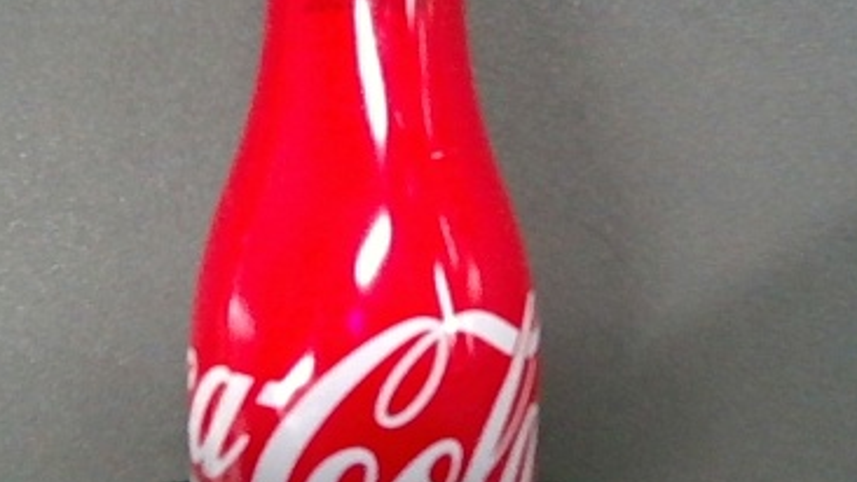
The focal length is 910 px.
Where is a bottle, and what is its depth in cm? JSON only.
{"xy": [364, 331], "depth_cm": 10.8}
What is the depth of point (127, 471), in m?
0.167
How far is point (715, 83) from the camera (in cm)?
15.4
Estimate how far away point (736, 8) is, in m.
0.152
